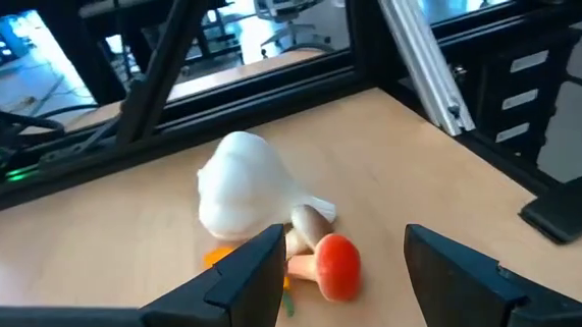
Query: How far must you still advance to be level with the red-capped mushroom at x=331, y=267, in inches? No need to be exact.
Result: about 1 in
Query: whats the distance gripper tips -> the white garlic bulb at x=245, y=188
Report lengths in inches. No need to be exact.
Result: about 3 in
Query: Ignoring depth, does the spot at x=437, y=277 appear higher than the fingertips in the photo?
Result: no
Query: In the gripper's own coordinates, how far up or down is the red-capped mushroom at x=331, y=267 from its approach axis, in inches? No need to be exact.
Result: down: 1 in
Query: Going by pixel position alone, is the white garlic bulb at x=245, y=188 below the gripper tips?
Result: no
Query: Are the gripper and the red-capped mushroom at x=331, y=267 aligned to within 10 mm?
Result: no
